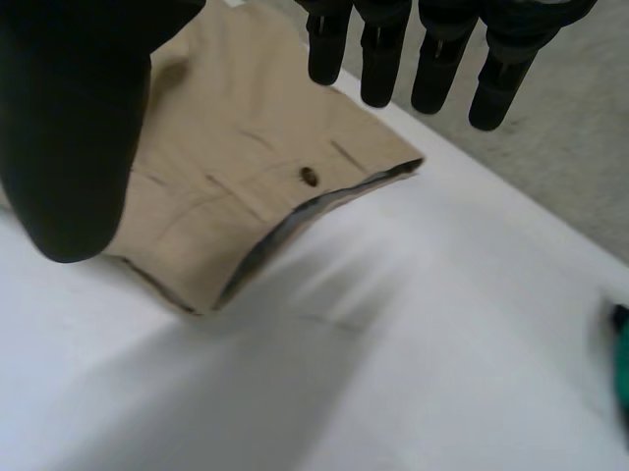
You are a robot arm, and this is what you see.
For my depth test, please say which of point (486, 370) and point (431, 169) is the farther object.
Point (431, 169)
I need to know: is point (60, 442) over 30 cm from the camera?
No
how far away is point (460, 344) from the camera in this shot
(Unit: centimetres)
About 27.2 cm
12 cm: is point (91, 358) farther than that from the camera?
Yes
Not the pixel distance, the real one: how far is point (91, 358) from point (322, 303), in centimetres?
About 13.0 cm
